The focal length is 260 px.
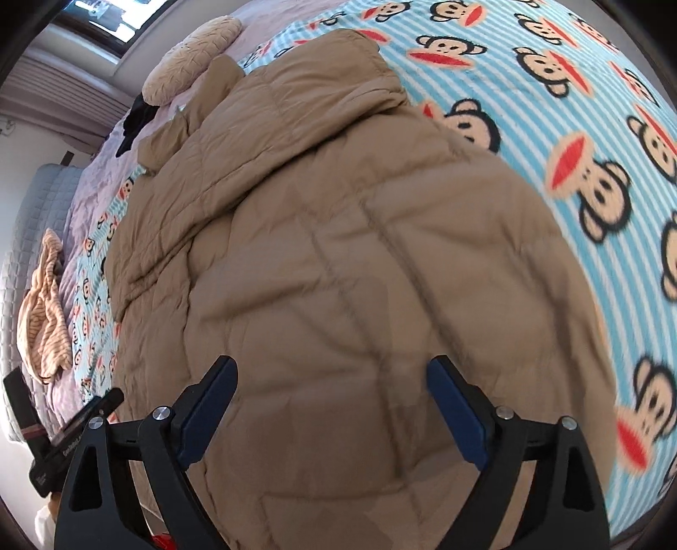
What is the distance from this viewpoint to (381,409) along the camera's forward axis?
0.400 feet

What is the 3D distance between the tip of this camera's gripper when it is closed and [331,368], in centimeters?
1.0

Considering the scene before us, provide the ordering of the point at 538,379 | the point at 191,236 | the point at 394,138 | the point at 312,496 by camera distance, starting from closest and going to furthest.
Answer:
the point at 538,379, the point at 312,496, the point at 394,138, the point at 191,236

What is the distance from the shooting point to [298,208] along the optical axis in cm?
17.7

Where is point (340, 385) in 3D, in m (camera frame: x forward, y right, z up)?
(0.133, 0.005, -0.052)

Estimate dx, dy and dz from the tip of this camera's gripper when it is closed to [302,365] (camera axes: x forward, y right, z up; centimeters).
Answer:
(1.5, -1.7, -0.7)

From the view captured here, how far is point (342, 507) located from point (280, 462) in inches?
1.91

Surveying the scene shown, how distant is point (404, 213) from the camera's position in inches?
5.56

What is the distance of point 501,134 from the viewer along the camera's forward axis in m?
0.131

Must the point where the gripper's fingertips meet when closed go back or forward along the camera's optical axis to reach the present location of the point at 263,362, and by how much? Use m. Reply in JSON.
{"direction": "forward", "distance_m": 0.026}

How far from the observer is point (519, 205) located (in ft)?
0.361

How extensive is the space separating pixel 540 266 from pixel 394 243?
82mm

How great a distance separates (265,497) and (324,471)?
0.182ft

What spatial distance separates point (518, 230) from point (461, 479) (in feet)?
0.442

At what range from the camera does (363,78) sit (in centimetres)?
16.9

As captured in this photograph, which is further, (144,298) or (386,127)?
(144,298)

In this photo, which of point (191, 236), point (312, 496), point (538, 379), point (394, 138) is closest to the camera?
point (538, 379)

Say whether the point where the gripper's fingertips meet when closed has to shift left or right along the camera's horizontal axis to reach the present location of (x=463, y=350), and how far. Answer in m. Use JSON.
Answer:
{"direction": "right", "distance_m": 0.064}

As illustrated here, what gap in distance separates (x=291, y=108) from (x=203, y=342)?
201 millimetres

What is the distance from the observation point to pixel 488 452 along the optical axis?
0.055 meters

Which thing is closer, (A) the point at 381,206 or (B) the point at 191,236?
(A) the point at 381,206

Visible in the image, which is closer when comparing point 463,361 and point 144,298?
point 463,361

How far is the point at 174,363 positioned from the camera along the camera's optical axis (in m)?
0.203

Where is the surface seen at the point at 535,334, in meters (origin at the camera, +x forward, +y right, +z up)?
(0.099, 0.102, -0.023)

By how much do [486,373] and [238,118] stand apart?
274mm

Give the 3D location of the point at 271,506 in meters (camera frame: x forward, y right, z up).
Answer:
(0.128, -0.041, -0.148)

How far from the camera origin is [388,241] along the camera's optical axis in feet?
0.465
